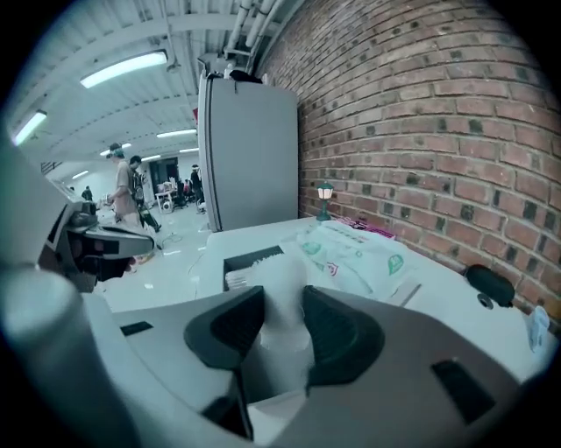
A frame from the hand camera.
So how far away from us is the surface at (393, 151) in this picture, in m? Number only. 0.341
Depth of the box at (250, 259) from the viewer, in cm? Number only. 26.6
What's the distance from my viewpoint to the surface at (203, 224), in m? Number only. 2.515
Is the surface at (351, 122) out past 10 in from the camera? yes
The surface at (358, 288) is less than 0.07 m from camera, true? no
